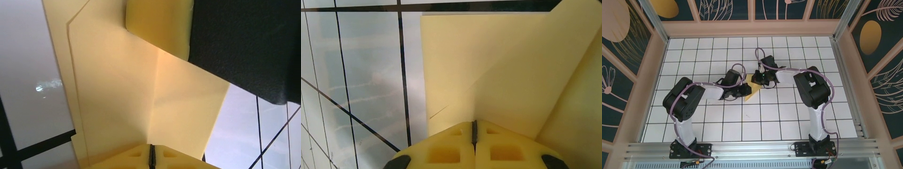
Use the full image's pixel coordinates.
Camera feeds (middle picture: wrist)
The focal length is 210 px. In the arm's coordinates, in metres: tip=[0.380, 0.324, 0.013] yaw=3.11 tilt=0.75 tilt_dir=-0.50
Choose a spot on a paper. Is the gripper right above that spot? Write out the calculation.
Paper: pixel (476, 59)
Where the gripper would land: (478, 130)
Gap right in the image ≈ 0.001 m
Gap up in the image ≈ 0.033 m
Image right, in the arm's axes = (cos(yaw), sin(yaw)) = (cos(3.11), sin(3.11)) = (-1.000, 0.032)
Image up, in the arm's axes = (-sin(yaw), cos(yaw)) = (-0.032, -1.000)
Move = gap right × image right + gap up × image up = 0.001 × (-1.000, 0.032) + 0.033 × (-0.032, -1.000) = (-0.002, -0.033) m
Goal = tip + move = (0.380, 0.324) + (-0.002, -0.033) = (0.378, 0.291) m
Length of the move = √((-0.002)² + (-0.033)²) = 0.033 m
Lined up (within 0.02 m)? 0.033 ≥ 0.02, so no
